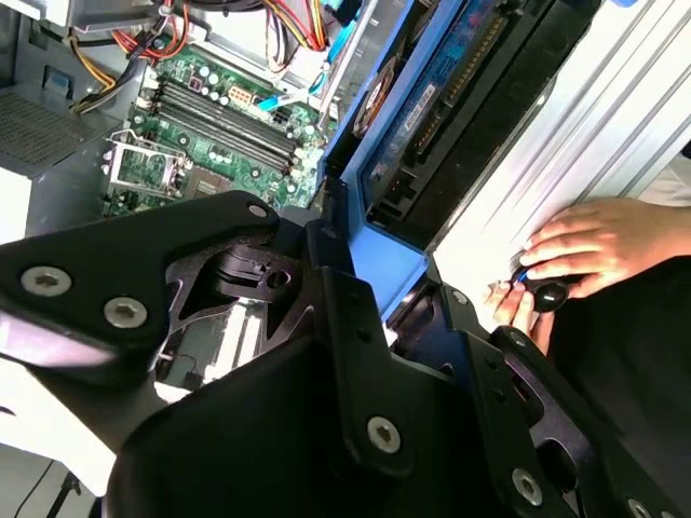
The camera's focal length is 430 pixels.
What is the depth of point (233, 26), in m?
0.374
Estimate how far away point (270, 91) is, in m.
0.395
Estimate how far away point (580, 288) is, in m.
0.494
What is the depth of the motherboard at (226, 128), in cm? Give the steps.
Actual size ≈ 18.9 cm
Edge pixels: (115, 133), (317, 124)
Size in the image = √((317 − 115)² + (133 − 124)²) = 202 px
Depth = focal length × actual size / size in the image = 430 × 18.9 / 202 = 40.2 cm
